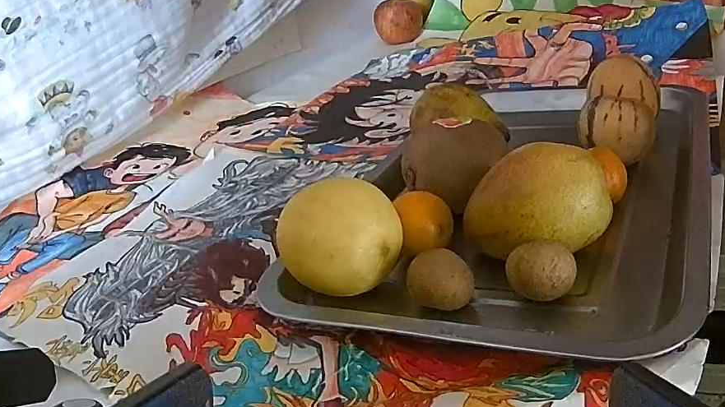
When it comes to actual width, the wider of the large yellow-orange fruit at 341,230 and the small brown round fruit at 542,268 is the large yellow-orange fruit.
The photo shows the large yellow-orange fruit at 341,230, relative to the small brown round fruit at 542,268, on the left.
